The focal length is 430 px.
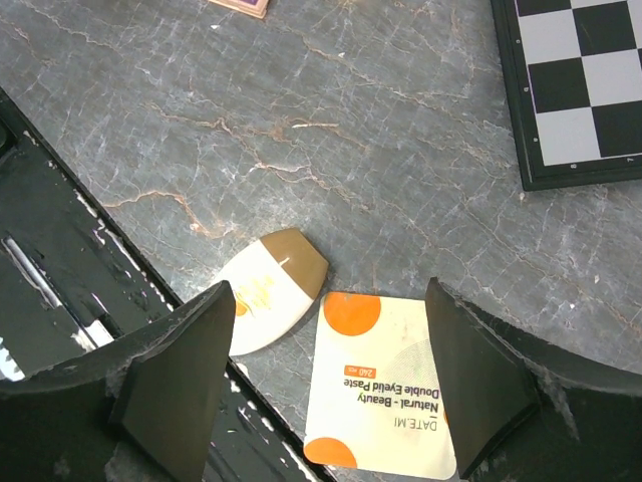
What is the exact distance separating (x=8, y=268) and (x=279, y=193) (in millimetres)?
216

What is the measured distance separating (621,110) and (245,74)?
265 millimetres

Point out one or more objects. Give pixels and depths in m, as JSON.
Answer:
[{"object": "white-orange sachet", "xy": [382, 388], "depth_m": 0.285}, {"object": "black rail", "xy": [61, 261], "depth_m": 0.333}]

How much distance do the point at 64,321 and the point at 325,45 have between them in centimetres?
28.4

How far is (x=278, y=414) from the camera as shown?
0.977 ft

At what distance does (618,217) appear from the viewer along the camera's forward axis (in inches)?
11.18

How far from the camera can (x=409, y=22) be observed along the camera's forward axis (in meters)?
0.32

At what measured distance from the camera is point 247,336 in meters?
0.29

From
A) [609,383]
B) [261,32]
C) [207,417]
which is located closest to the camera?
[609,383]

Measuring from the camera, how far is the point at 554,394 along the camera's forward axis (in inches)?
2.43

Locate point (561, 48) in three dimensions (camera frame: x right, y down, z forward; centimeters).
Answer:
(16.2, -12.9, 28.5)

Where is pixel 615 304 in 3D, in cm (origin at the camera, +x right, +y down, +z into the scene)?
(19.3, 4.2, 27.6)

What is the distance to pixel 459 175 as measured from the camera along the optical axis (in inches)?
11.91

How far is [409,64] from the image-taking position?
319mm

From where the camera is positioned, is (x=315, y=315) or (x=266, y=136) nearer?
(x=315, y=315)

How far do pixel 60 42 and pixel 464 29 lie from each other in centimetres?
32.6

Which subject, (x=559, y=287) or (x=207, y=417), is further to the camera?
(x=559, y=287)

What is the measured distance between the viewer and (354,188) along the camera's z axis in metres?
0.31
